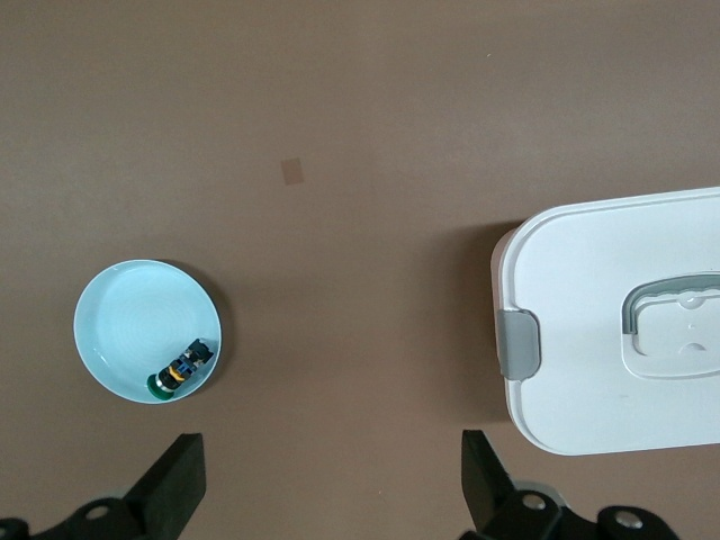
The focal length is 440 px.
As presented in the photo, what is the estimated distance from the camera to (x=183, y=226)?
1.764ft

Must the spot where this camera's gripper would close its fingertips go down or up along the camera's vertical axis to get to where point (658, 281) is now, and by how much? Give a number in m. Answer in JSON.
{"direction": "up", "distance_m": 0.056}

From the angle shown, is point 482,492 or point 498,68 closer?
point 482,492

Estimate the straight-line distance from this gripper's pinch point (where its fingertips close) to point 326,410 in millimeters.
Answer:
421

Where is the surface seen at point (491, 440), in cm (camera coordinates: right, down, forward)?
(16.7, 21.7, 56.9)

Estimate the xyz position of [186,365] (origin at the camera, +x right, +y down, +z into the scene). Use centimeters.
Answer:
(-21.4, 10.9, 52.4)

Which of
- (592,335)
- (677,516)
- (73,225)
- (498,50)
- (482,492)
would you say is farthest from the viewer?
(677,516)

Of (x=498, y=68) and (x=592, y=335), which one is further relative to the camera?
(x=498, y=68)

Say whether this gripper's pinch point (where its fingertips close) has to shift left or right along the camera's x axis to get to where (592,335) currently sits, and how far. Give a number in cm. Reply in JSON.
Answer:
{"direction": "right", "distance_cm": 21.6}

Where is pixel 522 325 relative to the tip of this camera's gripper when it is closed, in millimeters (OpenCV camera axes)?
(152, -17, 224)

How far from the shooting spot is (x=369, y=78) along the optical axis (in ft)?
1.667

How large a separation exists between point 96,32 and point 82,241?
24.9cm

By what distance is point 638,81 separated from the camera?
1.646 feet

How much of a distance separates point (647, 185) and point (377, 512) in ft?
1.775

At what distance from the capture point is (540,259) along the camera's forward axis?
37.9cm

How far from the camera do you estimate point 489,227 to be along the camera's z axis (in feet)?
1.737

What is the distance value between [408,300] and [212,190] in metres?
0.277

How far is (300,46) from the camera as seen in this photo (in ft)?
1.657

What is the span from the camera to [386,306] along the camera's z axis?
54.6 cm

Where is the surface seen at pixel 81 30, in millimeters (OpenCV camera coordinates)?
(-331, -287, 508)

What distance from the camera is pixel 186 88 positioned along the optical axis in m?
0.514

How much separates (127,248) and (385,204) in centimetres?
32.6

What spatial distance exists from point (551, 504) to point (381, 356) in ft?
1.497

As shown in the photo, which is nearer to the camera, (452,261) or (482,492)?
(482,492)

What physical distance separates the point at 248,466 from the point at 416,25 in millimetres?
592

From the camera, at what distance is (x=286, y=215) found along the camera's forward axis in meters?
0.533

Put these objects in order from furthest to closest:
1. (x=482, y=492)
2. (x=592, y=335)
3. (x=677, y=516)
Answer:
(x=677, y=516)
(x=592, y=335)
(x=482, y=492)
